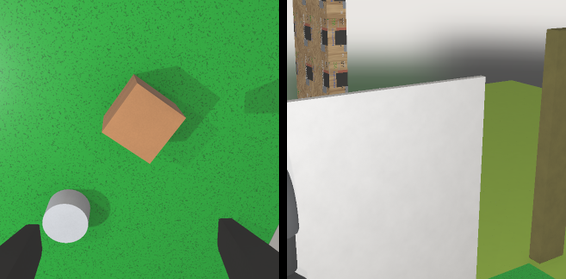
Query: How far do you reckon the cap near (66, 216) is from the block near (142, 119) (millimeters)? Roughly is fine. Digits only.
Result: 91
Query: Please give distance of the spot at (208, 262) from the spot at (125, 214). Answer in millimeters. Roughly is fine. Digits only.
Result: 85
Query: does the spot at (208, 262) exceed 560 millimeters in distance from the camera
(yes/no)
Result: No
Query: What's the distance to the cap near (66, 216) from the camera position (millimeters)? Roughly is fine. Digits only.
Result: 227
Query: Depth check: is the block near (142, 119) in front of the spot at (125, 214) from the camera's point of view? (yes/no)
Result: Yes
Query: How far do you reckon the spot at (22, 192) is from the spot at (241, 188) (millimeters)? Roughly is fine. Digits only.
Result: 167
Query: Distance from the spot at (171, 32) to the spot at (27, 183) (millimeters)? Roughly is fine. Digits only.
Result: 149
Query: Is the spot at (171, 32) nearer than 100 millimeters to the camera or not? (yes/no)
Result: No
